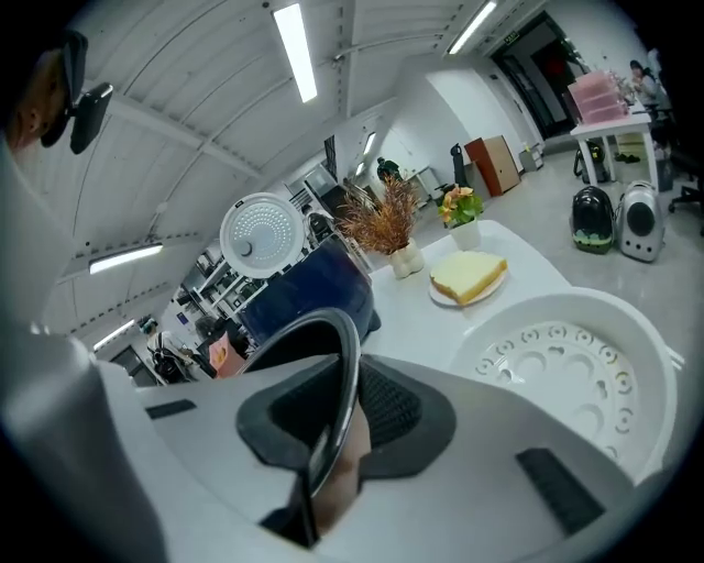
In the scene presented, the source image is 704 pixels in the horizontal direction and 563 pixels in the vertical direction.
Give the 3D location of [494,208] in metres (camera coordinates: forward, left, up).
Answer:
(1.871, -2.085, 0.968)

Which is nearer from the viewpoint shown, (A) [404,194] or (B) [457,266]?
(B) [457,266]

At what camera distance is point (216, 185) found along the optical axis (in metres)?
2.079

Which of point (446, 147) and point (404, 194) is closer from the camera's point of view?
point (404, 194)

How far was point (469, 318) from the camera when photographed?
0.218 metres

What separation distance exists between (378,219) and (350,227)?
0.074m

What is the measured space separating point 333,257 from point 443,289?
0.210m

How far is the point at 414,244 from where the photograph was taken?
16.62 inches

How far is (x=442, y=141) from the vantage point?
236.1 centimetres

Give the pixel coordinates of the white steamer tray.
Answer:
(561, 374)

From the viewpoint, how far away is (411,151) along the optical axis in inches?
128.65

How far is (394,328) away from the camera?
0.317 metres

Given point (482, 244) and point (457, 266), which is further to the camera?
point (482, 244)

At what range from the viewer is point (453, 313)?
246 mm

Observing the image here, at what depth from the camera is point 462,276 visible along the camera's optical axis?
252 mm

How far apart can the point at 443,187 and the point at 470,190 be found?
112.98 inches

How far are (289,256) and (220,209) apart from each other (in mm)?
3572

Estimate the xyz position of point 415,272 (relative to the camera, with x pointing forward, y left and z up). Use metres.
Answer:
(0.440, -0.176, 0.007)
